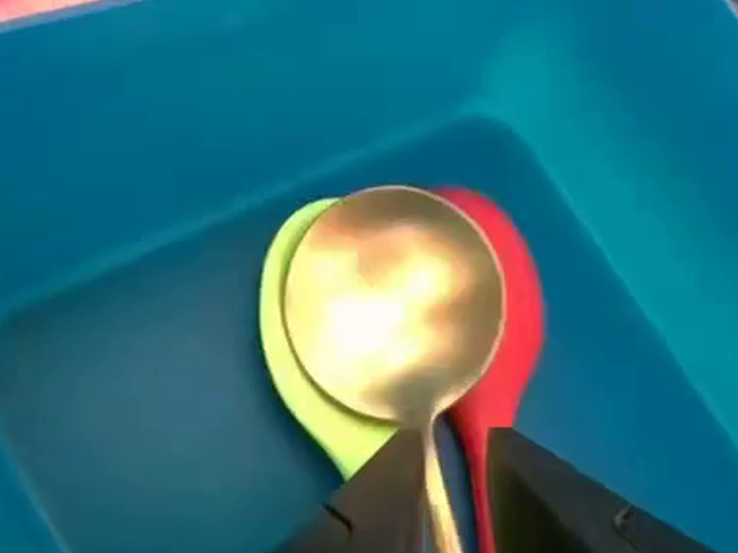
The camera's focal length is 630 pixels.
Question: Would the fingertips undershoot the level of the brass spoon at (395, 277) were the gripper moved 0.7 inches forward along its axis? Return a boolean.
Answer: True

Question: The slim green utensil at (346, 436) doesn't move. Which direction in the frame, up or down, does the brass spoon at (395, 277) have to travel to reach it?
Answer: Down.

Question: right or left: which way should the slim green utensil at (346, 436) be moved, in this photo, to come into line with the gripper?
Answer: Right.

